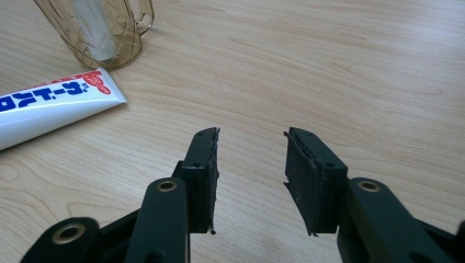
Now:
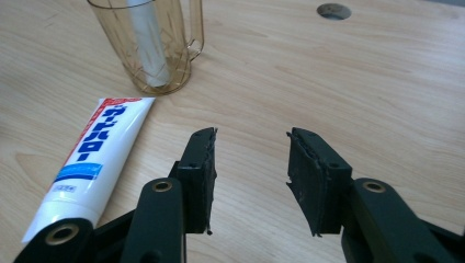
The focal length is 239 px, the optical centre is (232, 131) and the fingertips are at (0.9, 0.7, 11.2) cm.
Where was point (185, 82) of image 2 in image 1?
[135, 57]
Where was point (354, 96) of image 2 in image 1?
[309, 63]
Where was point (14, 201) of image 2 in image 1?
out of view
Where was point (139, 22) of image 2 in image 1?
out of view
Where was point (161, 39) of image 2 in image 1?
[105, 14]
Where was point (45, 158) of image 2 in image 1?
out of view
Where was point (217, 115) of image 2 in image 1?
[165, 87]
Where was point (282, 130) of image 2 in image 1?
[232, 98]
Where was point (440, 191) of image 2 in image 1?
[389, 148]
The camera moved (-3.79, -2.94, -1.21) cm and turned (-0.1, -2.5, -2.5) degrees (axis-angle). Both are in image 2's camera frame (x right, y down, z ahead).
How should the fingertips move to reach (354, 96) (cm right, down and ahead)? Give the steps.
Same point in image 1: (309, 63)
Lens distortion: small
Corrected for the turn = (309, 63) rotated by (0.1, 2.5, 2.5) degrees = (324, 65)
Parallax in y = 65 - 96 = -31 px
Pixels from centre = 65 - 131 = -66 px
Depth = (focal length * move down - pixels from centre * move ahead) / parallax = (239 * (-2.94) - (-66) * (-1.21)) / (-31) = (-702.66 - 79.86) / (-31) = -782.52 / (-31) = 25.2 cm
Right of the camera: about 13.0 cm
Down from the camera: about -3.7 cm
Offset = (right, down, depth) - fingertips = (13.0, -3.7, 25.2) - (0.9, 0.7, 11.2) = (12.1, -4.4, 14.0) cm
Between the fingers? no
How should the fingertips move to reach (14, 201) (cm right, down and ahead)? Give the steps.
Same point in image 1: out of view, so can't triangulate
Depth: about 20.0 cm
Right of the camera = (x - centre x) * depth / focal length = (14 - 232) * 20.0 / 239 = -18.2 cm
Down from the camera = (y - centre y) * depth / focal length = (201 - 131) * 20.0 / 239 = 5.9 cm
Offset = (right, down, depth) - fingertips = (-18.2, 5.9, 20.0) - (0.9, 0.7, 11.2) = (-19.1, 5.2, 8.8) cm
Between the fingers? no
